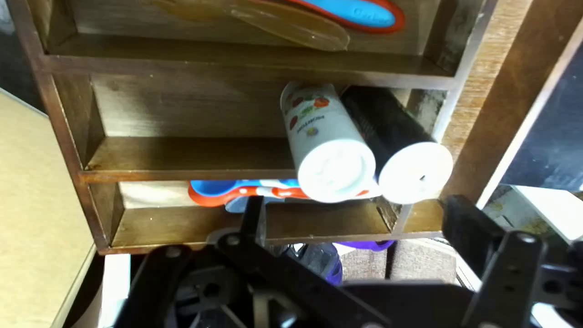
Q: Please report the distance between the lens and the small white container located at (321, 132). No need to be exact.
A: 0.17 meters
Q: Please report the distance between the lens and the black container located at (387, 123). No need to be exact.
A: 0.19 meters
Q: Please report the distance between the lens and the spot at (25, 33). No need to be exact.
A: 0.15 meters
Q: Please report the distance between the lens and the spot at (241, 150). No need to be exact.
A: 0.24 meters
Q: Please report the distance between the lens and the spot at (250, 284). No need to be exact.
A: 0.10 meters
Q: Please report the distance between the lens and the spot at (493, 107). No need to be exact.
A: 0.26 meters
Q: is the spot at (163, 130) further away than 0.5 meters from cam
A: no
Q: Say the depth of the spot at (68, 257). No need to be exact.
A: 0.37 meters
